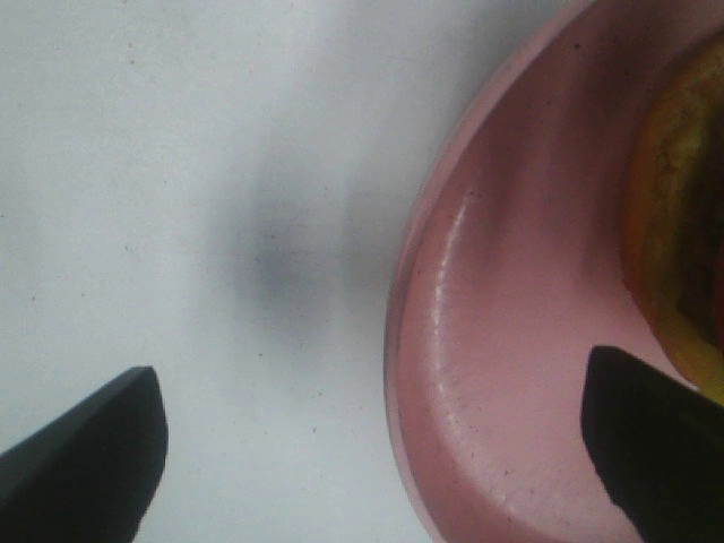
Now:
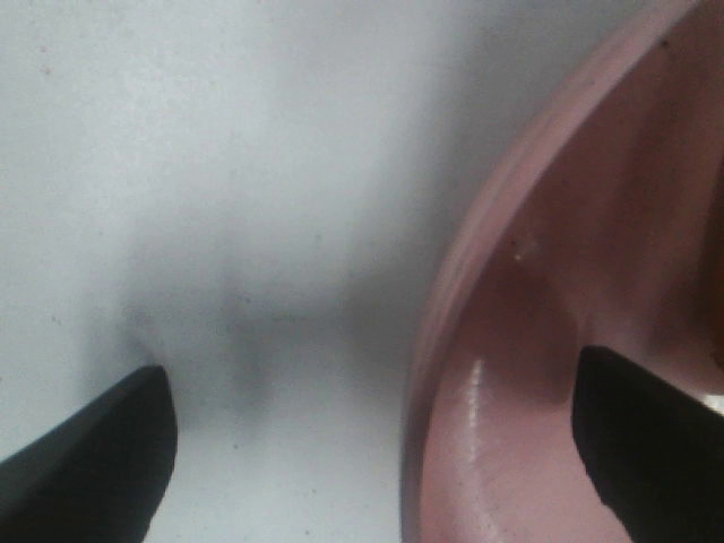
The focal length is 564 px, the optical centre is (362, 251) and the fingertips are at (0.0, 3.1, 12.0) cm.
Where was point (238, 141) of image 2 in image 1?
[267, 114]
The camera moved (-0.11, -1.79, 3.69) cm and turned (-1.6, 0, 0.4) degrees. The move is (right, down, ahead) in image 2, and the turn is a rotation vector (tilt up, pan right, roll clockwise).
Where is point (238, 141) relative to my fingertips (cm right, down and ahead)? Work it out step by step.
Match in image 1: (267, 114)
Lens distortion: small
Corrected for the turn = (267, 114) rotated by (1.6, 0, -0.4) degrees = (265, 98)
Parallax in y = 98 - 141 = -43 px
Pixels from centre = 98 - 251 = -153 px
Depth = (focal length × move down - pixels from centre × move ahead) / parallax = (564 × (-1.79) - (-153) × 3.69) / (-43) = (-1009.56 - (-564.57)) / (-43) = -444.99 / (-43) = 10.3 cm
Right of the camera = (x - centre x) × depth / focal length = (238 - 362) × 10.3 / 564 = -2.3 cm
Down from the camera = (y - centre y) × depth / focal length = (141 - 251) × 10.3 / 564 = -2.0 cm
From the fingertips = (right, down, depth) - fingertips = (-2.3, -2.0, 10.3) - (0.0, 3.1, 12.0) = (-2.3, -5.1, -1.7) cm
If I closed now, would that point be between the fingertips? no
